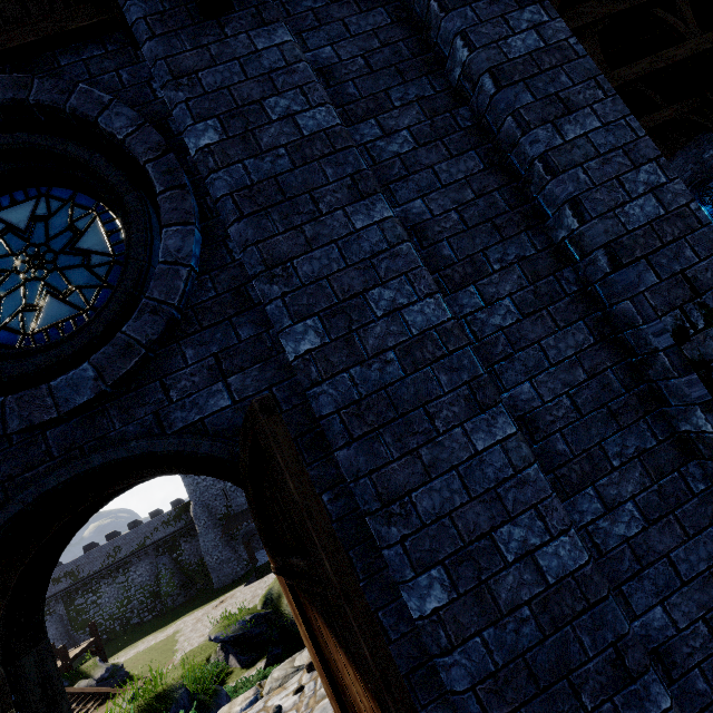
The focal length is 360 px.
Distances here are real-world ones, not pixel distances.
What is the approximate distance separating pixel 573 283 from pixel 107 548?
57.1 metres

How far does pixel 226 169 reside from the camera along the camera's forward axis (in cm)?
223

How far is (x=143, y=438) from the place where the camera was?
7.23ft

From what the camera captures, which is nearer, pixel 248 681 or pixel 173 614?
pixel 248 681

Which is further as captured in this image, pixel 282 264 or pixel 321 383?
pixel 282 264

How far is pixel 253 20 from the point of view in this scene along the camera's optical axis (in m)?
2.48

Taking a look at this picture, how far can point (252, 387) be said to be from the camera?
236cm

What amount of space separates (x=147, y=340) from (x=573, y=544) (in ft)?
8.98

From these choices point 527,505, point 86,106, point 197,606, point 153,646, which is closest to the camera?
point 527,505

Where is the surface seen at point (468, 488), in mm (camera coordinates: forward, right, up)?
(1928, 605, -714)

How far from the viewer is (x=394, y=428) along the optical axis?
197 cm

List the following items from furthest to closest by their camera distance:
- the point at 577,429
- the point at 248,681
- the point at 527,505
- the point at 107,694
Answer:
the point at 107,694, the point at 248,681, the point at 577,429, the point at 527,505

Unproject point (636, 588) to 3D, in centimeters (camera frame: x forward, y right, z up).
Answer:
(215, 169, -140)

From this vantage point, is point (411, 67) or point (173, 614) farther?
point (173, 614)

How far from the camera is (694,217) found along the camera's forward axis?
2.37 meters

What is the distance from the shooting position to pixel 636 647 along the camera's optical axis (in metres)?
1.82

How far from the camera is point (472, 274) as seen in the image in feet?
8.21

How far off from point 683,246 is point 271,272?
104 inches

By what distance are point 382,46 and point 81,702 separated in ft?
109

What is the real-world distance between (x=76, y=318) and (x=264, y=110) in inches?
77.9

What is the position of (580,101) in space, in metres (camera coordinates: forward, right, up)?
(2.51, 1.58, 1.79)

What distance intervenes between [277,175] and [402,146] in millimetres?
1047

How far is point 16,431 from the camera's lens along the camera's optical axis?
6.93ft
